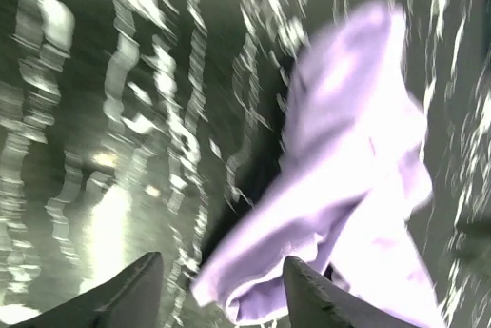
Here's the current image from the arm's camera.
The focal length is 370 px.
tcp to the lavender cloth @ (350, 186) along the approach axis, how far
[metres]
Roughly 0.13 metres.
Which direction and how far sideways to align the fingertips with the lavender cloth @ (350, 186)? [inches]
4 inches to the right.
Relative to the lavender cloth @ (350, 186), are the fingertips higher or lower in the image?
Lower.
